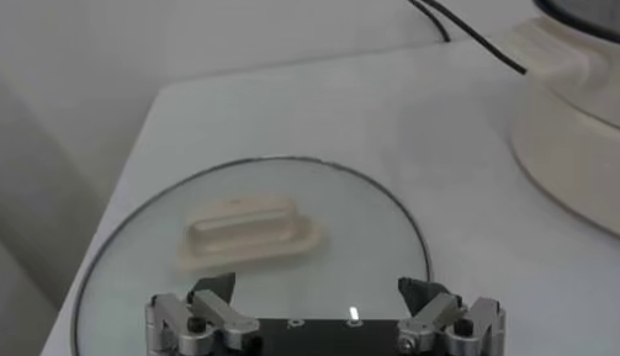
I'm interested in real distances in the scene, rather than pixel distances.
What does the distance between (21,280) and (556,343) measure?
698 mm

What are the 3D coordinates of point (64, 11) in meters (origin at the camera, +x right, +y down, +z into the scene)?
(-0.322, -0.218, 0.521)

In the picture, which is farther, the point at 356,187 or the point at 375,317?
the point at 356,187

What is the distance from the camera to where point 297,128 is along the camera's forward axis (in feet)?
1.540

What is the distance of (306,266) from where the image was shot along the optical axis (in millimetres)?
306

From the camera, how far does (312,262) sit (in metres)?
0.307

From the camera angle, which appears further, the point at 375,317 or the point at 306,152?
the point at 306,152

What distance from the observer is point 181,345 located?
0.143 m

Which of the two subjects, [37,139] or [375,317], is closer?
[375,317]

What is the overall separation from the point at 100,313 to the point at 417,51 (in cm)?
52.5

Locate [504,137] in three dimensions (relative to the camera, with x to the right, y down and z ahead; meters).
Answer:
(0.196, -0.041, 0.415)

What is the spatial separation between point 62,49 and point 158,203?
0.329 meters

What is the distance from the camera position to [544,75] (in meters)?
0.267

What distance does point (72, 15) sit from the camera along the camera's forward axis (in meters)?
0.525

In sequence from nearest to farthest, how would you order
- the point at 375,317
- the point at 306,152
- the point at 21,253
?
1. the point at 375,317
2. the point at 306,152
3. the point at 21,253

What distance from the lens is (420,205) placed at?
35.4cm

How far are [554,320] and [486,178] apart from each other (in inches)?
5.66

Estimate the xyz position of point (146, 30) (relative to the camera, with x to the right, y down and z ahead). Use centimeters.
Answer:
(-22.6, -20.3, 55.1)

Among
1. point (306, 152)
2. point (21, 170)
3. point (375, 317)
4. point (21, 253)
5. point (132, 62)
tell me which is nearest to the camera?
point (375, 317)

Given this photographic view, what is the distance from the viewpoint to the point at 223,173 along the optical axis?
1.336ft

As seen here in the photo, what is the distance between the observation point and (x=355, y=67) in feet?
1.897

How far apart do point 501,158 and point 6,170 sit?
725mm

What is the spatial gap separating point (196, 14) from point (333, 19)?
0.623 feet
